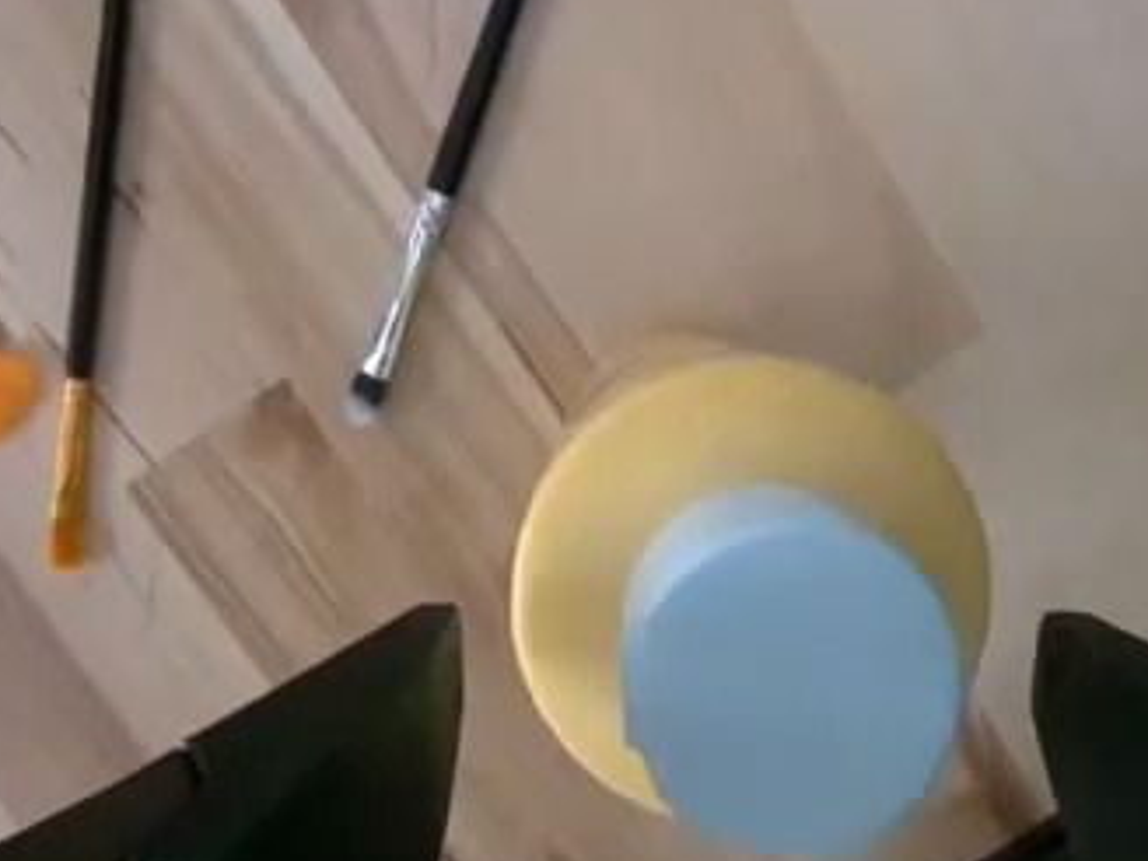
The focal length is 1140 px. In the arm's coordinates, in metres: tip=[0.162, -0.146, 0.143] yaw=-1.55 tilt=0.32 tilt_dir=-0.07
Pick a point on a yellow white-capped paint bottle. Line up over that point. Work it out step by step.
Yellow white-capped paint bottle: at (750, 635)
Going straight down, the gripper lands at: (757, 683)
Offset right in the picture ≈ -0.003 m
Offset up in the picture ≈ 0.008 m
Picture right, in the arm's axes = (cos(yaw), sin(yaw)) = (cos(-1.55), sin(-1.55)) = (0.021, -1.000)
Picture up, in the arm's axes = (-sin(yaw), cos(yaw)) = (1.000, 0.021)
Move = offset right * picture right + offset up * picture up = -0.003 * (0.021, -1.000) + 0.008 * (1.000, 0.021) = (0.008, 0.003) m
Goal = tip + move = (0.162, -0.146) + (0.008, 0.003) = (0.170, -0.143) m
Distance to move = sqrt(0.008^2 + 0.003^2) = 0.009 m
Lined up before moving (within 0.02 m)? 0.009 < 0.02, so yes
